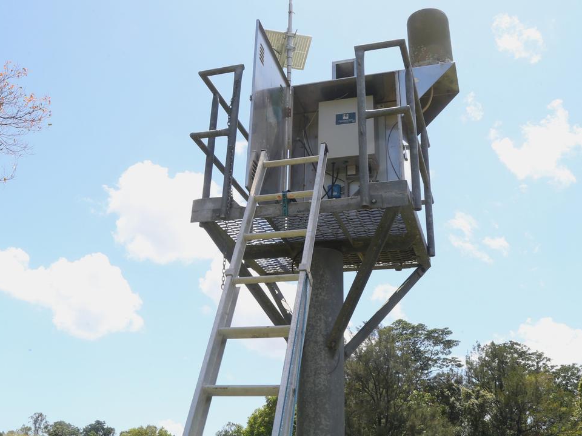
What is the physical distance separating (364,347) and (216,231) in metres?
19.4

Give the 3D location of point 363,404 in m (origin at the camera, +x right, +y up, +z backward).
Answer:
(3.07, -7.91, -23.69)

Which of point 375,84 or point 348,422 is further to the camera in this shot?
point 348,422

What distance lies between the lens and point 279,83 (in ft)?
25.0

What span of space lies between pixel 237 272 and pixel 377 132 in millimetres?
4073

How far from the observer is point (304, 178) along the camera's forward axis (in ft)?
25.8

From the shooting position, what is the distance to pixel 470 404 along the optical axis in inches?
1302

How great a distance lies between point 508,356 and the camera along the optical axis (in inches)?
1389

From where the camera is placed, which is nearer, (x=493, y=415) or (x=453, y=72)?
(x=453, y=72)

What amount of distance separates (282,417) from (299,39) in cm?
1054

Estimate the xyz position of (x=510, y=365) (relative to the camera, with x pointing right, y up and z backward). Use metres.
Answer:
(13.18, -8.88, -33.86)

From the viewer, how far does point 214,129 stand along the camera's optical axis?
23.0 ft

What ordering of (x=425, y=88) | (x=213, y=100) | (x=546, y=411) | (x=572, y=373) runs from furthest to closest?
(x=572, y=373)
(x=546, y=411)
(x=425, y=88)
(x=213, y=100)

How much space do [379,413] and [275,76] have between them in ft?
64.0

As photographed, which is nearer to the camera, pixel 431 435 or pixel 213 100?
pixel 213 100

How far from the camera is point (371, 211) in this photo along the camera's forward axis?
21.0 feet

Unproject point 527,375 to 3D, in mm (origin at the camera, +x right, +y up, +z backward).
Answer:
(12685, -8456, -30265)

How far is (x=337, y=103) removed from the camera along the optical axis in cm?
791

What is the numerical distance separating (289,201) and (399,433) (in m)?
20.1

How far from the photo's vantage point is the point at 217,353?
408cm

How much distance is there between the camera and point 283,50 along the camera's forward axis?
40.4ft

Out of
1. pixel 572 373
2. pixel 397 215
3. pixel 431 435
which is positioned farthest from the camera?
pixel 572 373

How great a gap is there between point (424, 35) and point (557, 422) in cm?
2574
